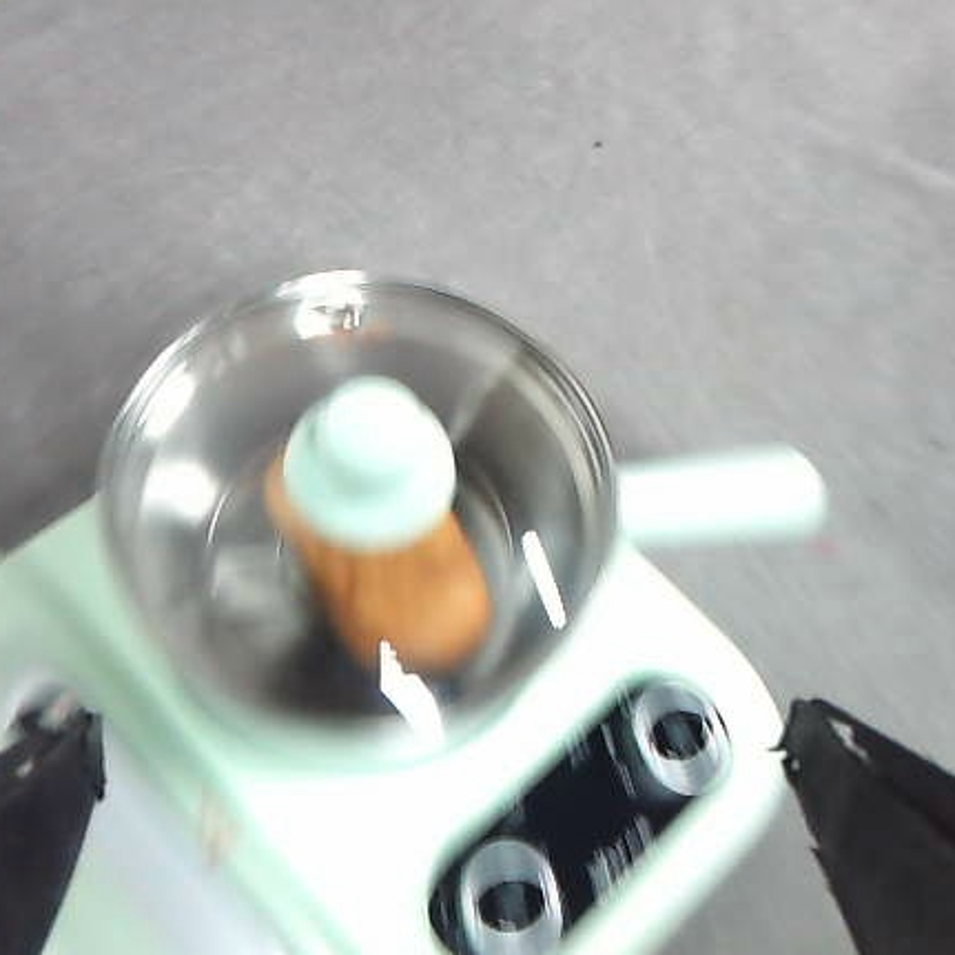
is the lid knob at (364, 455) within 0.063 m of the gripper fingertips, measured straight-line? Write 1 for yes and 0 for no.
0
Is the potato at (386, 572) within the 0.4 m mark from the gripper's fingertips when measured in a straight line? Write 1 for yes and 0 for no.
1
